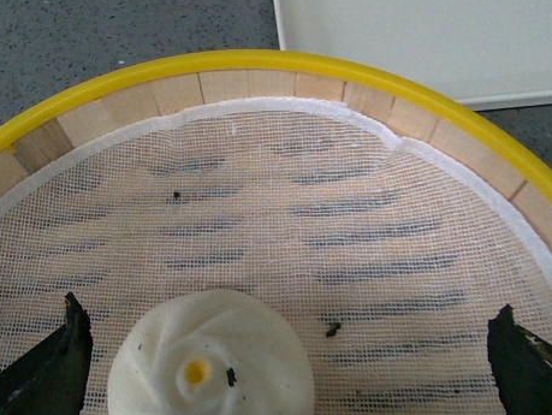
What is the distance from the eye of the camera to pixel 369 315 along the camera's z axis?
0.156 metres

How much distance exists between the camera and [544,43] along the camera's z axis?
0.257 m

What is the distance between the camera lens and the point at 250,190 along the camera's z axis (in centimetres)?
18.2

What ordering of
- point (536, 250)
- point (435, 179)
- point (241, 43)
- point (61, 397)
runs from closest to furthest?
1. point (61, 397)
2. point (536, 250)
3. point (435, 179)
4. point (241, 43)

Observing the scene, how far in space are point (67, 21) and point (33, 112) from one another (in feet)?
0.474

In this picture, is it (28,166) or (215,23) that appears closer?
(28,166)

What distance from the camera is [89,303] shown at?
0.158 metres

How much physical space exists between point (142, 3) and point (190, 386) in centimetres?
23.8

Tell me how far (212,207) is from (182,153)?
2.5 cm

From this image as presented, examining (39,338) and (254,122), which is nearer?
(39,338)

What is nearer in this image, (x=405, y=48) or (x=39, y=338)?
(x=39, y=338)

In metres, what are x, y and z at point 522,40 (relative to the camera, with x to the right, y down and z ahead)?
(0.126, -0.086, 0.260)

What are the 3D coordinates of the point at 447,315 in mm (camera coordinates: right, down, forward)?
(55, 35, 155)

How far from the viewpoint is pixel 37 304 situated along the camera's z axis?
0.156 metres

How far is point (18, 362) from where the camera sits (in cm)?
7.8

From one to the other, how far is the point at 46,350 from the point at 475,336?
125 millimetres

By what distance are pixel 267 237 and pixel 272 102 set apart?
0.049 metres

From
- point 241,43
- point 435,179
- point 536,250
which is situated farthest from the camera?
point 241,43

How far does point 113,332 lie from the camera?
0.153 metres

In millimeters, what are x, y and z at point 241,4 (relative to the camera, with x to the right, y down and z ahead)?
(-20, -114, 275)

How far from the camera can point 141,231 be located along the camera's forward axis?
17.2 cm

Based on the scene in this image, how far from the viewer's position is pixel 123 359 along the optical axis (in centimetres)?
12.0

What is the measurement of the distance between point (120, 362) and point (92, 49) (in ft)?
0.648
